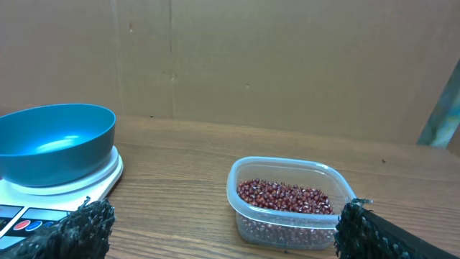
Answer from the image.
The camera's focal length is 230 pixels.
How far forward, along the gripper's axis, is the white scale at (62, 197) from the tips of the jaws? (Unit: centimeters)
17cm
How far ahead of the fingertips, along the approach axis, is the blue bowl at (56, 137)? (Unit: centimeters)
28cm
Give the lateral move that would center the gripper on the blue bowl. (Unit: centimeters)
30cm to the left
